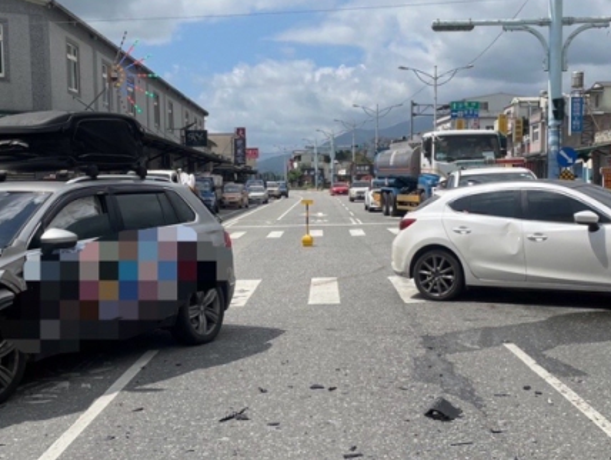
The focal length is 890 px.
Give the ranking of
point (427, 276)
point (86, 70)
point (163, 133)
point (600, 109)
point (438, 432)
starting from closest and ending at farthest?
point (438, 432) < point (427, 276) < point (86, 70) < point (163, 133) < point (600, 109)

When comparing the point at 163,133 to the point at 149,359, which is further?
the point at 163,133

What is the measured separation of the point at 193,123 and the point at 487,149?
128 feet

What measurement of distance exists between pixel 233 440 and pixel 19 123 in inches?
193

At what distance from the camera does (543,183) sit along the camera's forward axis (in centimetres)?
1130

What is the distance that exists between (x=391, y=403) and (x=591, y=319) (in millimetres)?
4399

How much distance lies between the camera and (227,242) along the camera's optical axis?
383 inches

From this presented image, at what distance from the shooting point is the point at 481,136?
32.3m

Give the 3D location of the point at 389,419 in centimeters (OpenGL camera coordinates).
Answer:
(58, -131, -621)

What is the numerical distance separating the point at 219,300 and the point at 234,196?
47578 mm

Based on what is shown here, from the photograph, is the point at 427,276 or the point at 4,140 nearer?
the point at 4,140

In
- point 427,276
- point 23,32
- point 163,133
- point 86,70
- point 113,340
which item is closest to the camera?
point 113,340

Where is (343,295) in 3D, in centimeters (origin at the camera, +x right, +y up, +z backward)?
(53, -91, -1249)

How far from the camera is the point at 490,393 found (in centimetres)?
692

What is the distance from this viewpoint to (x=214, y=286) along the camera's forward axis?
9135mm

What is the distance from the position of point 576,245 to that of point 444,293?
1805 mm

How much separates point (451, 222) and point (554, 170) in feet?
54.6

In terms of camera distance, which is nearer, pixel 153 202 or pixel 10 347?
pixel 10 347

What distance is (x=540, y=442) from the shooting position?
5.67m

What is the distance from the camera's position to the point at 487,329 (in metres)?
9.71

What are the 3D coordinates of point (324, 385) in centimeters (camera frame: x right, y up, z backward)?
(16, -126, -723)

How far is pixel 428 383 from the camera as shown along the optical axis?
7.24 meters

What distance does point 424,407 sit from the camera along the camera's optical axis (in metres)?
6.50
